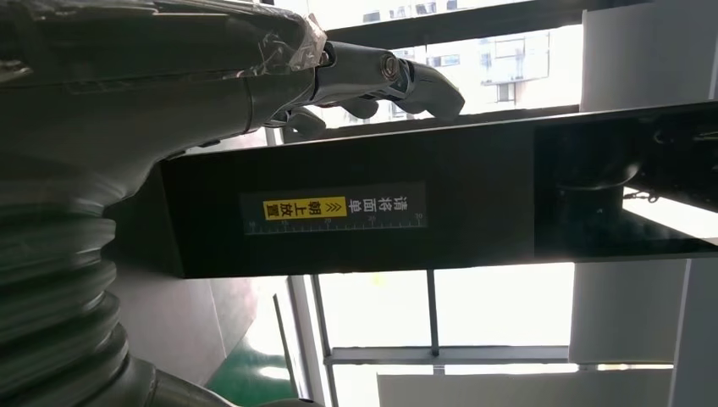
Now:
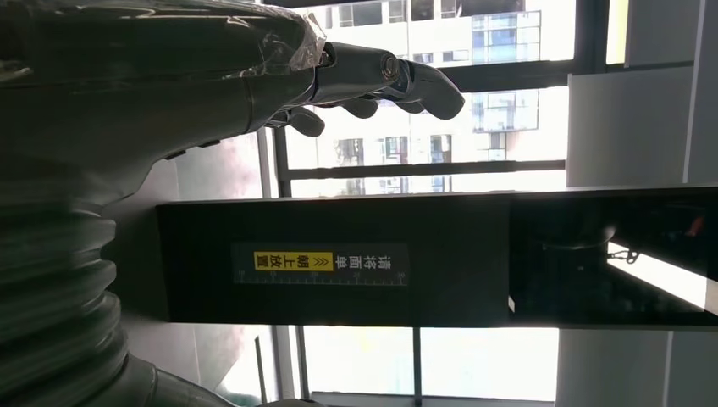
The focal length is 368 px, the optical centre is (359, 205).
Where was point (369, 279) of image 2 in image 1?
[385, 222]
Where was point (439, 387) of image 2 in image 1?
[455, 337]
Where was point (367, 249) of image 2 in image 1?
[382, 191]
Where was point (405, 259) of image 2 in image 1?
[422, 199]
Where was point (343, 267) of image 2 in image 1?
[357, 211]
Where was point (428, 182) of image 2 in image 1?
hidden
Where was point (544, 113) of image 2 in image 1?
[555, 58]
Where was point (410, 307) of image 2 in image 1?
[429, 248]
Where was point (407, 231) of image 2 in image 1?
[423, 169]
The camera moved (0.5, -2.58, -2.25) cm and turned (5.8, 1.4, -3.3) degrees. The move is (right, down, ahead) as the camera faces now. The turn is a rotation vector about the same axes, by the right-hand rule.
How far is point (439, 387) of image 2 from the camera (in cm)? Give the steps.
In image 1: (455, 337)
Lens distortion: small
With the camera's turn undone = (455, 337) rotated by (-5.8, -1.4, 3.3) degrees = (440, 385)
Shift in y = 385 − 387 = -2 px, too small to triangulate
Depth by eye ≈ 275.0 cm
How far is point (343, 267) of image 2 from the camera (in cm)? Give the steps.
In image 1: (357, 211)
Lens distortion: small
With the camera's turn undone = (357, 211) rotated by (-5.8, -1.4, 3.3) degrees = (347, 248)
Shift in y = 248 − 267 = -19 px
Pixels from centre = 248 − 205 = 43 px
Depth = (focal length × move down − pixels from centre × move ahead) / shift = (368 × (-2.58) − 43 × (-2.25)) / (-19) = (-949.44 − (-96.75)) / (-19) = -852.69 / (-19) = 44.9 cm
